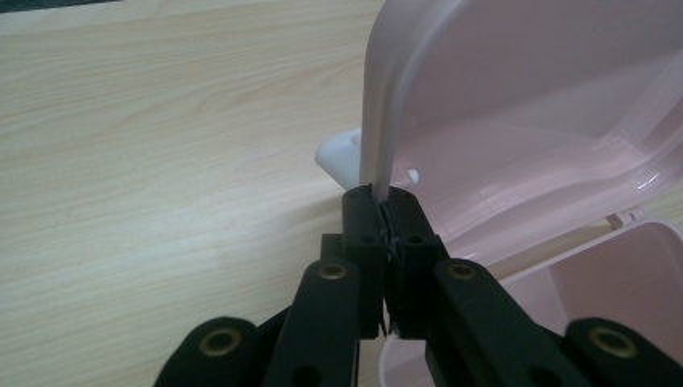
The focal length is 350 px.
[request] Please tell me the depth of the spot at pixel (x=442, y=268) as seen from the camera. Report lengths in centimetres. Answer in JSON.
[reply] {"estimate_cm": 7.4}
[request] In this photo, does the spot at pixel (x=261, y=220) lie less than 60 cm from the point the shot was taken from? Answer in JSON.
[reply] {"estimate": true}
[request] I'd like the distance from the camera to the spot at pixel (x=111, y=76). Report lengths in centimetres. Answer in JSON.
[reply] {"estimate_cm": 29.7}
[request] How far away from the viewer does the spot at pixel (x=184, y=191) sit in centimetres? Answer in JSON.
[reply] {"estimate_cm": 29.3}
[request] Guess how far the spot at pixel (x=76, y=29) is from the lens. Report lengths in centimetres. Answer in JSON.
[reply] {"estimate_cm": 29.7}
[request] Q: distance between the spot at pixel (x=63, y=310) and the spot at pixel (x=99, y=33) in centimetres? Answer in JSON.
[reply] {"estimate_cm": 23.2}
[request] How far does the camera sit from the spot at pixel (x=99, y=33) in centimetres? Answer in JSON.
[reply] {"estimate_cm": 30.0}
